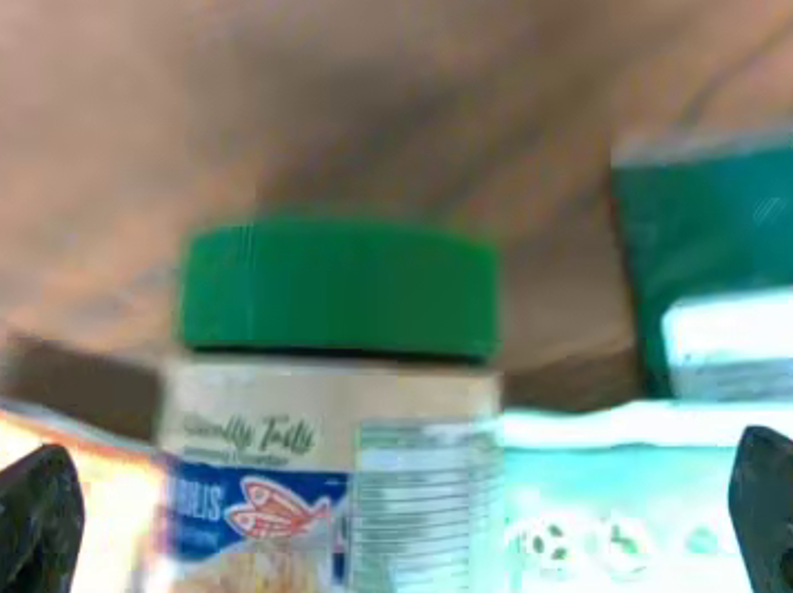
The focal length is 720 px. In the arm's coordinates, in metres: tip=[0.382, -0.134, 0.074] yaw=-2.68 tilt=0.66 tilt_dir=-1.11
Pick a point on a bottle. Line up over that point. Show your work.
Bottle: at (332, 534)
Spot straight below the gripper: (390, 491)
Error right in the image ≈ -0.008 m
Error up in the image ≈ -0.006 m
Image right, in the arm's axes = (cos(yaw), sin(yaw)) = (cos(-2.68), sin(-2.68)) = (-0.895, -0.445)
Image up, in the arm's axes = (-sin(yaw), cos(yaw)) = (0.445, -0.895)
Move = error right × image right + error up × image up = -0.008 × (-0.895, -0.445) + (-0.006) × (0.445, -0.895) = (0.004, 0.009) m
Target = tip + move = (0.382, -0.134) + (0.004, 0.009) = (0.386, -0.125) m
Length of the move = √(0.004² + 0.009²) = 0.010 m
Already lined up (within 0.02 m)? 0.010 < 0.02, so yes
